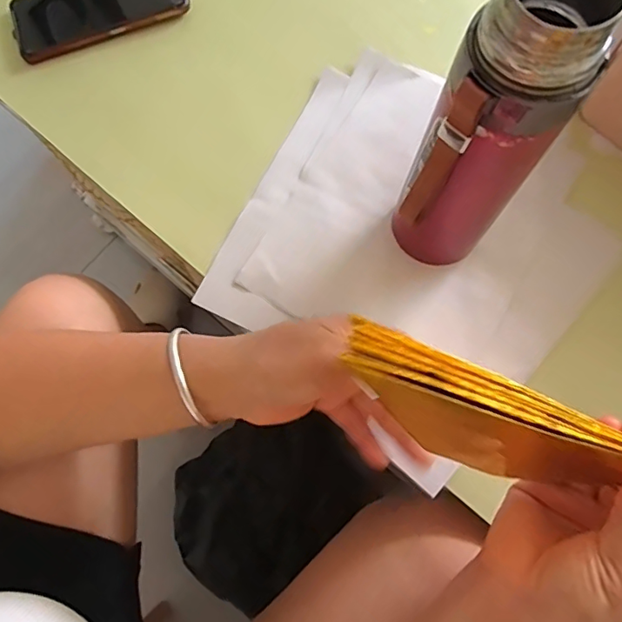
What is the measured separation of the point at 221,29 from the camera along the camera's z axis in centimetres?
51.7

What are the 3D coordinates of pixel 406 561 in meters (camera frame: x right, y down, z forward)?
(0.067, 0.177, 0.370)

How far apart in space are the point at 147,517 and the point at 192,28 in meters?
0.695

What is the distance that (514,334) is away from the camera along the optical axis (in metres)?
0.399

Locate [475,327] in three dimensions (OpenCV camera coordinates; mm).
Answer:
(122, 12, 398)

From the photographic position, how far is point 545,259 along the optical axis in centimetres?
41.7

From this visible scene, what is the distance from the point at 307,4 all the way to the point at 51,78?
0.270 m

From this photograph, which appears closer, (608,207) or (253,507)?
(608,207)

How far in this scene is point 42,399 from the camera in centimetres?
31.5

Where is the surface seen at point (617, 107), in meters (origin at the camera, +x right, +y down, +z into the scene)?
(0.237, -0.159, 0.424)

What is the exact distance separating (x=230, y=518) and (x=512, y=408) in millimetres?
512

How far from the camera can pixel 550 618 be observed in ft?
0.864

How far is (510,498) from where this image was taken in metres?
0.318

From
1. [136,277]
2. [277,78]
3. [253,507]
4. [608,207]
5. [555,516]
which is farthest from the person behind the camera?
[136,277]

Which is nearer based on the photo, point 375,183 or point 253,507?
point 375,183

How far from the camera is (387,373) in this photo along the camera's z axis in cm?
25.0

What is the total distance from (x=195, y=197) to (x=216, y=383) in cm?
35.5

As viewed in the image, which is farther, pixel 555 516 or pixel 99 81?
pixel 99 81

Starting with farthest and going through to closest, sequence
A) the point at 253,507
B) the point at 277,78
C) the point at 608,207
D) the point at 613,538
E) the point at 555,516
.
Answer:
the point at 253,507, the point at 277,78, the point at 608,207, the point at 555,516, the point at 613,538

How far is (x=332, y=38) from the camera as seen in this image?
22.20 inches

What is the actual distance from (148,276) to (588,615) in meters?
0.775

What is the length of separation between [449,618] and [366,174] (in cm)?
32.3

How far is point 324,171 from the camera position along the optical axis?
0.439 meters
